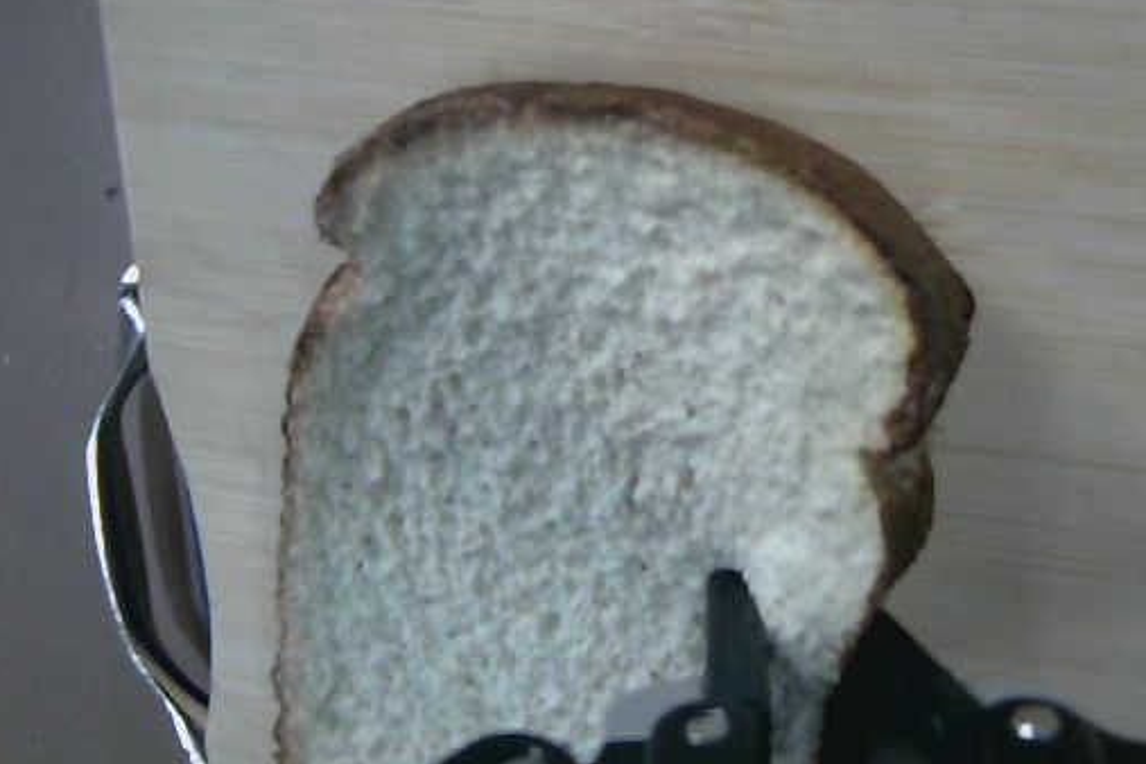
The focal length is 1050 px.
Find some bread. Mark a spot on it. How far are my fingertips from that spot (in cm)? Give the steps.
Where the fingertips would meet: pixel (796, 638), depth ≈ 16.0 cm
Bread: pixel (631, 344), depth ≈ 13.8 cm
Ahead = object depth - fingertip depth = 13.8 - 16.0 = -2.2 cm
Right of the fingertips ≈ -2.3 cm
Down from the fingertips ≈ -4.7 cm
Distance = √(ahead² + right² + down²) = √((-2.2)² + (-2.3)² + (-4.7)²) = 5.7 cm
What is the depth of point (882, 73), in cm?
14.0
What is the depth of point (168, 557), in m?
0.208
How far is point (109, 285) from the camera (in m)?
0.189
